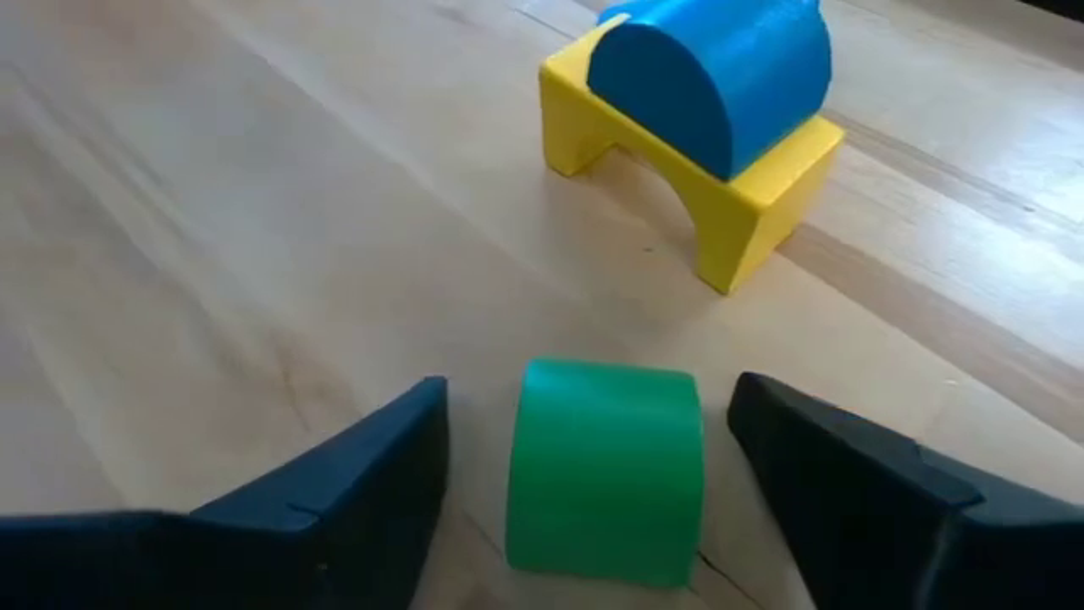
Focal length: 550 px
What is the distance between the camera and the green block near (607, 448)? around 7.9cm
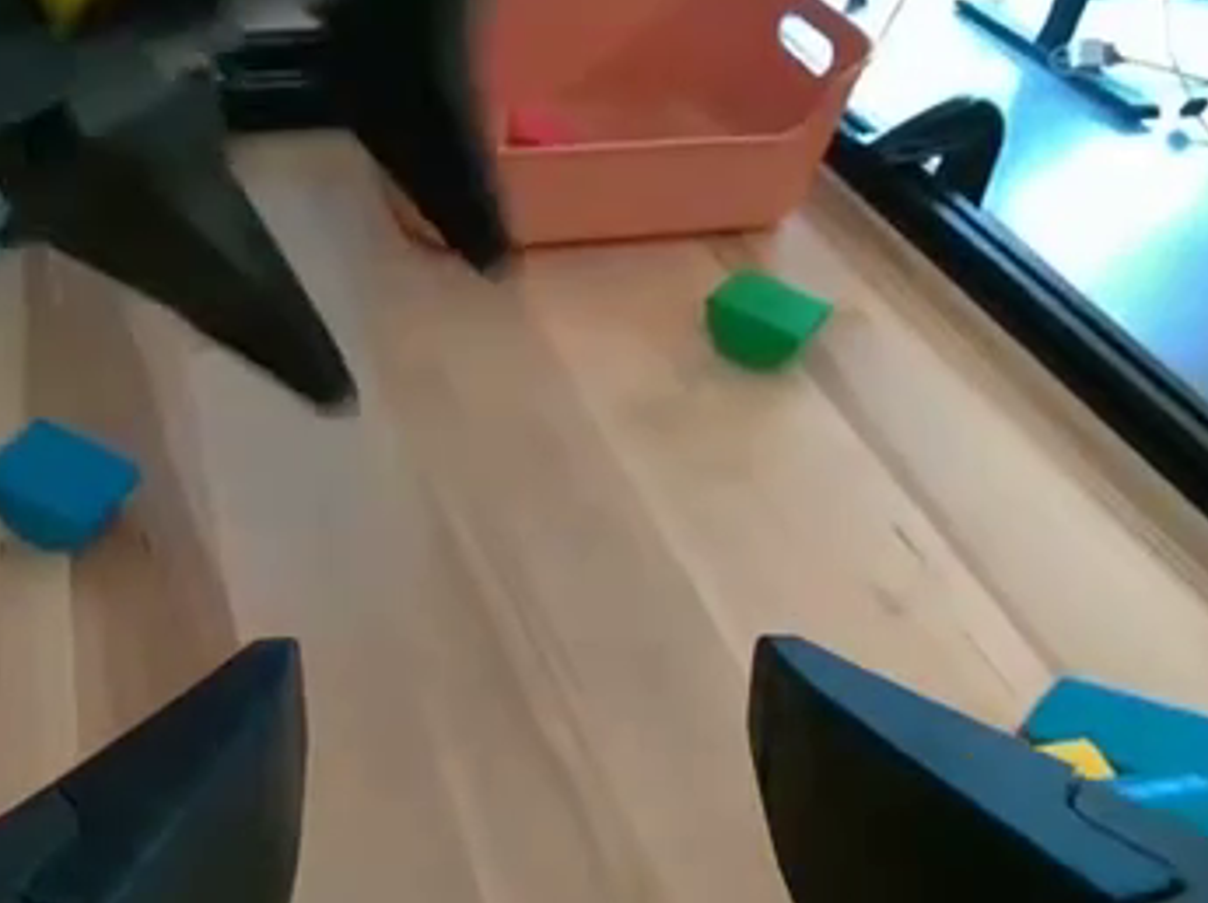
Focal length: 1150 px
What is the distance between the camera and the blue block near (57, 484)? around 32.6cm
